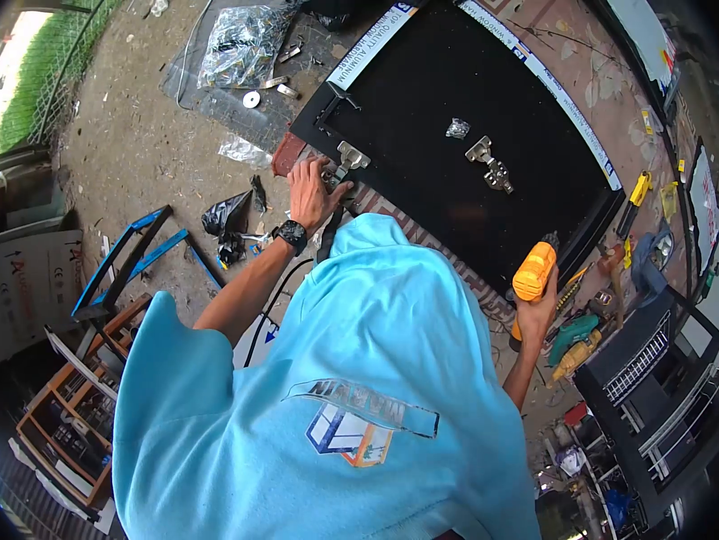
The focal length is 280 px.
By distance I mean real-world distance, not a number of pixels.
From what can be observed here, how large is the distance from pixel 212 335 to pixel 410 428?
240mm

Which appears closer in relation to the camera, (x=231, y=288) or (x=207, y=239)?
(x=231, y=288)

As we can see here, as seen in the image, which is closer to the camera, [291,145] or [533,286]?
[533,286]

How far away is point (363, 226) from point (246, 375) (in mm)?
312

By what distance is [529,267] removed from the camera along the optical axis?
1.158 feet

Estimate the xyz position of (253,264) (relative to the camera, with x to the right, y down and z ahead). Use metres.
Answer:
(-0.160, -0.007, 0.395)

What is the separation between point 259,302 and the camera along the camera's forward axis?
38.0 cm

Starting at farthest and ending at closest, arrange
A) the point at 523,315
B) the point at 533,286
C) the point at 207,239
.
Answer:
1. the point at 207,239
2. the point at 523,315
3. the point at 533,286

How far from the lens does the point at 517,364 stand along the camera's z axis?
0.376m

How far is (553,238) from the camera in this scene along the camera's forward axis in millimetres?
416

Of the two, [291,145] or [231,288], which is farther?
[291,145]

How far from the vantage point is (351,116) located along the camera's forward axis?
1.415 ft

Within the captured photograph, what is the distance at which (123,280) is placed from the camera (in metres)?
0.917

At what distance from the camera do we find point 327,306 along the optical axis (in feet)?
1.095

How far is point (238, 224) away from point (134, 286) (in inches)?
37.36

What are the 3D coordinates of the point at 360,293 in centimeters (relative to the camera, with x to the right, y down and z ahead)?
(0.2, 2.7, 32.4)

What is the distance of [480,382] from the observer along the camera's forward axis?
265 millimetres

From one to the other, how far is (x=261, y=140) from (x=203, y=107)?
0.155 m

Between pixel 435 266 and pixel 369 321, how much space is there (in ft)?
0.423

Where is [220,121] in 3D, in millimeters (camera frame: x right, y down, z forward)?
(-272, -293, 436)

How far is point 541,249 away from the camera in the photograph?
14.84 inches

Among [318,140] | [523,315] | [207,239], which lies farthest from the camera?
[207,239]

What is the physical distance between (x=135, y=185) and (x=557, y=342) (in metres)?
2.109
